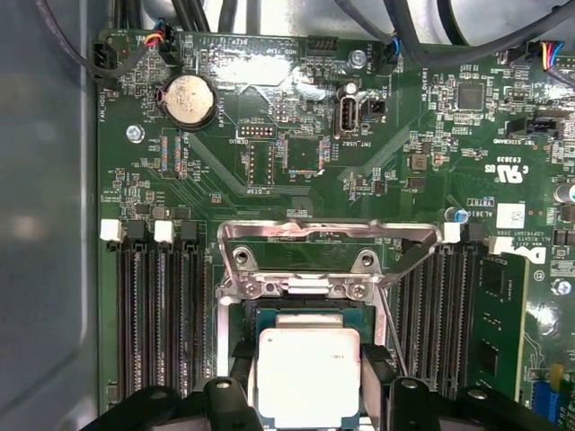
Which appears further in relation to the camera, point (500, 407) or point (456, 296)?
point (456, 296)

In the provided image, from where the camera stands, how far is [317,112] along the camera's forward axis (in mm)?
156

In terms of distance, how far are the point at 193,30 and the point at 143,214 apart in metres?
0.086

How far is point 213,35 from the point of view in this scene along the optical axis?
0.152 m

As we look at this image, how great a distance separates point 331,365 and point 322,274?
1.45 inches

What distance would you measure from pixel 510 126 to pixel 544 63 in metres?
0.027

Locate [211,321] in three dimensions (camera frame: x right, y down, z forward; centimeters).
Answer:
(-3.4, 4.5, 15.8)

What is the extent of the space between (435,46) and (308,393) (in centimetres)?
15.8

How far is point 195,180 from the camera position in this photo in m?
0.155

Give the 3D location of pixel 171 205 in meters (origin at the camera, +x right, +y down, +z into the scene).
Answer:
(-0.051, -0.006, 0.155)

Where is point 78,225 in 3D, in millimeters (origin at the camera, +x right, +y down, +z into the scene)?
(-86, 2, 145)

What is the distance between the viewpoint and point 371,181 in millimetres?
159

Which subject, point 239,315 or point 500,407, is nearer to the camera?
point 500,407

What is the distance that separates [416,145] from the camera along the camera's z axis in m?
0.159

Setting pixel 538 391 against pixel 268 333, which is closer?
pixel 268 333

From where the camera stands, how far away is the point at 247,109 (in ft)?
0.506

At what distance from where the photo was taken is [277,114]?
0.155 metres

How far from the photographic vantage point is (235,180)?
0.512ft

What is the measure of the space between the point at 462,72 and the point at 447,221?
67 mm

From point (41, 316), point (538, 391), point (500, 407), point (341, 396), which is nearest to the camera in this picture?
point (500, 407)

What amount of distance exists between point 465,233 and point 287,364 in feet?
0.298

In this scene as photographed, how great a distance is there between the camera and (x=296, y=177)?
157mm

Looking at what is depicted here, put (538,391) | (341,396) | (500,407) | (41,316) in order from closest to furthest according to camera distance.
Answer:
(500,407), (41,316), (341,396), (538,391)
